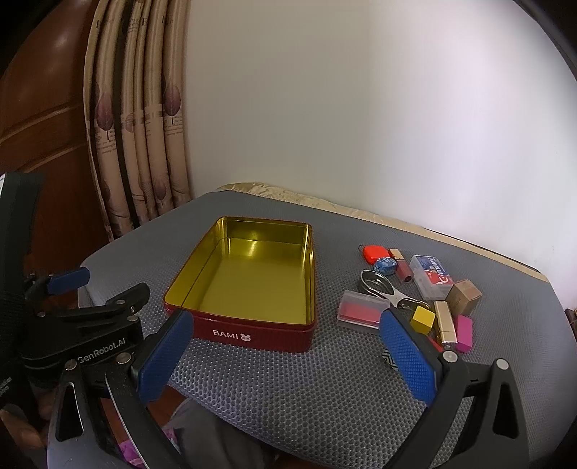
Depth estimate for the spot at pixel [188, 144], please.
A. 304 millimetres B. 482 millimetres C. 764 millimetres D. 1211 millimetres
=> C. 764 millimetres
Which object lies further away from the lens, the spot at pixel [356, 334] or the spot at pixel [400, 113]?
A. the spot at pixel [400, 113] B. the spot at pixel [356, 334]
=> A. the spot at pixel [400, 113]
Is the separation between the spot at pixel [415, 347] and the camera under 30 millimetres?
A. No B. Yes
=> A. No
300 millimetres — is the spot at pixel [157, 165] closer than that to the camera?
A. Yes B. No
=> B. No
